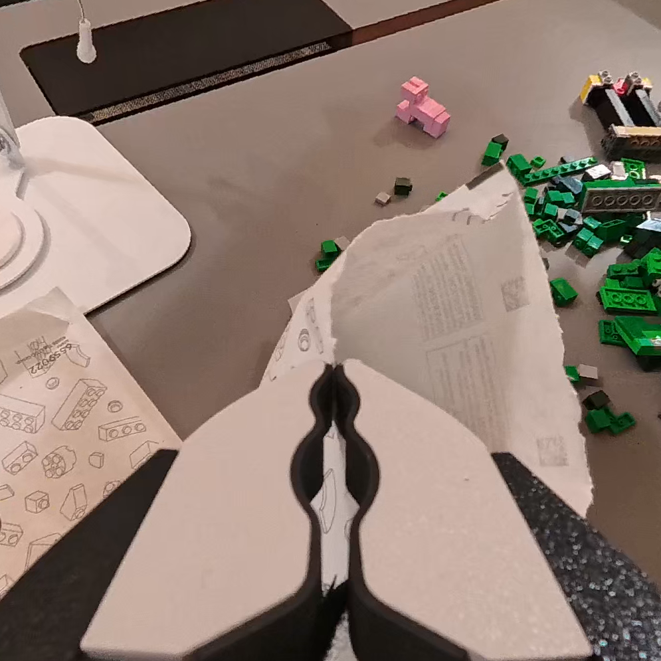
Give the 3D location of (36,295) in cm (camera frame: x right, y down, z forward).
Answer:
(-17.1, -1.7, 31.5)

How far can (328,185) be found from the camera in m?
0.388

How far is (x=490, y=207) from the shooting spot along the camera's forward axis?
15.7 centimetres

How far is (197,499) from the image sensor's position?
8.2 cm

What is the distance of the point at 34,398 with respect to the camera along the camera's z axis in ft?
0.898

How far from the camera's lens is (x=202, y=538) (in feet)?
0.245

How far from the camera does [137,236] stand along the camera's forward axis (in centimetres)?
34.6

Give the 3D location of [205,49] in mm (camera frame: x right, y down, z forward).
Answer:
(-102, -222, 471)

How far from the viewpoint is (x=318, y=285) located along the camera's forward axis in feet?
0.515

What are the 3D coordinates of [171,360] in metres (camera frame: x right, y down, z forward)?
(-0.090, 0.019, 0.300)

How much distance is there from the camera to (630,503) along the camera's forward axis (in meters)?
0.265

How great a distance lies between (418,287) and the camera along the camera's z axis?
0.531ft
